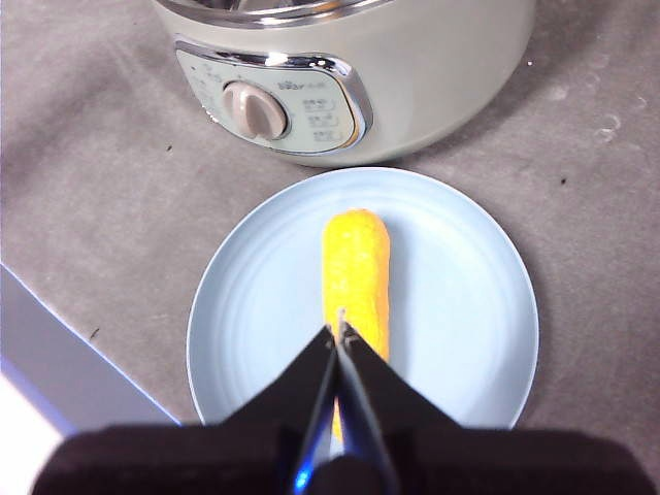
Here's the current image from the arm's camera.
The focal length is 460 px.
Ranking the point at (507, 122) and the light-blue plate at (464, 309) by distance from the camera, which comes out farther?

point at (507, 122)

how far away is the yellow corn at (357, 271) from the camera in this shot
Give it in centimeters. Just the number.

25.6

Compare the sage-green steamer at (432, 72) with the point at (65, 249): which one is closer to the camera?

sage-green steamer at (432, 72)

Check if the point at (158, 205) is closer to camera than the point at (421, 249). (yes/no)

No

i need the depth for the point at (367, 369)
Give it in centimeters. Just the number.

10.1

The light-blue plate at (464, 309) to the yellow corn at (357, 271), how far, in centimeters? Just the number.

6.9

